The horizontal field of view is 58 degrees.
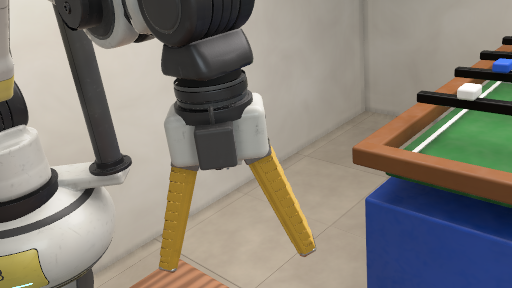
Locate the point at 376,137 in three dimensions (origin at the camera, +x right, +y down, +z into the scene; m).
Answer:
(0.307, -0.017, 1.171)

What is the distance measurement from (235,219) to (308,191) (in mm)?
477

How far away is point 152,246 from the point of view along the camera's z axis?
7.736 feet

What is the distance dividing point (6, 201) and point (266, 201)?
185.2cm

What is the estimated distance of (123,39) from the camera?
1.346 ft

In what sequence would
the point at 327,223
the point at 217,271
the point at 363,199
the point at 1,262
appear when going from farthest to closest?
1. the point at 363,199
2. the point at 327,223
3. the point at 217,271
4. the point at 1,262

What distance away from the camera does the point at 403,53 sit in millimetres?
3365

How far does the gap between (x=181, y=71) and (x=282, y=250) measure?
193.2 cm

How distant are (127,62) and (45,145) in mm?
515

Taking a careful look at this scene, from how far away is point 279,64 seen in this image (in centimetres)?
288.4

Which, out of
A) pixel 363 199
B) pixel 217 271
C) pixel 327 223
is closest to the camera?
pixel 217 271

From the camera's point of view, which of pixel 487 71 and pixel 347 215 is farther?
pixel 347 215

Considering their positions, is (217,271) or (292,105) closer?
(217,271)

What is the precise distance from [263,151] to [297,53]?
8.776 feet

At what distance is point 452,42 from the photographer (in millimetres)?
3096

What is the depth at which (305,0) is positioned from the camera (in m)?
2.947

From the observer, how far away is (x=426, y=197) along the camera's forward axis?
1.164 m

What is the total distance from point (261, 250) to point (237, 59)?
1.938m

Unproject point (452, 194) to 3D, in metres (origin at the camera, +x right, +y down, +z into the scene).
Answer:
(0.497, 0.128, 1.163)

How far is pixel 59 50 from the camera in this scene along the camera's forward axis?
1.871 metres

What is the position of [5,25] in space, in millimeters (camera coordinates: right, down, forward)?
(-394, -186, 723)

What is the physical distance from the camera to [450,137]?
48.69 inches

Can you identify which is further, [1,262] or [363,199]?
[363,199]
